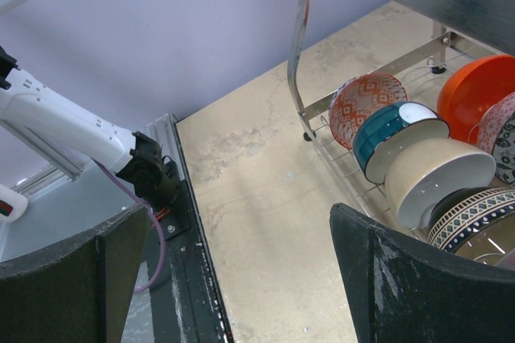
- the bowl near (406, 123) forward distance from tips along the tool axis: 18.1 centimeters
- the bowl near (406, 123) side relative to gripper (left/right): right
